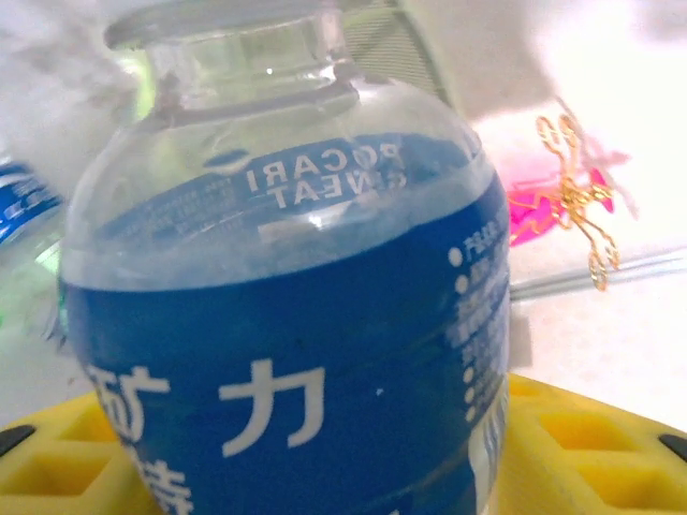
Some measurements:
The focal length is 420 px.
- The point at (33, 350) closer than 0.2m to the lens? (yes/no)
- No.
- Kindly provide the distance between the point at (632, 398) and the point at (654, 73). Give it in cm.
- Looks like 55.5cm.
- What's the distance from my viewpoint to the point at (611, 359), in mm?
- It's 813mm away.
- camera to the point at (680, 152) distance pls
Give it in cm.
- Roughly 61.9cm.
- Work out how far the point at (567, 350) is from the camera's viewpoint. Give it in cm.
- Its depth is about 88.3cm.
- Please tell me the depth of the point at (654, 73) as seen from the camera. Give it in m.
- About 0.531m.
